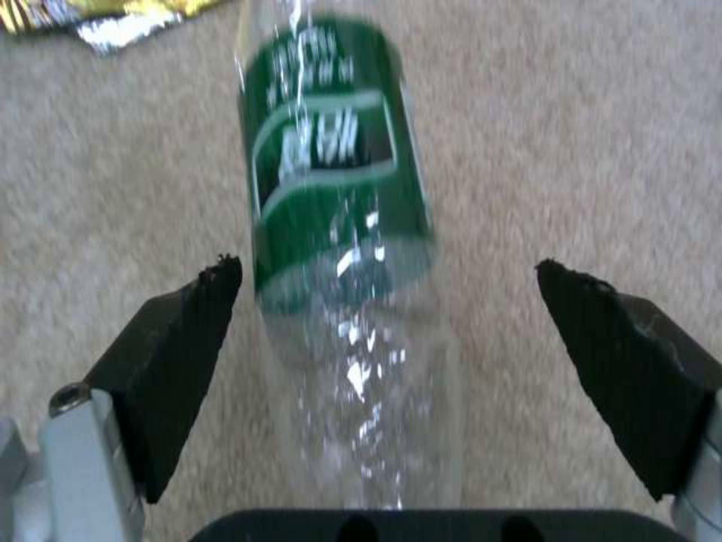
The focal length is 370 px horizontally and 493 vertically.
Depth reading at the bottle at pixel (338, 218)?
9.9 cm
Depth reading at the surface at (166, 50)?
18.6 cm
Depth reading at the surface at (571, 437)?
13.9 cm
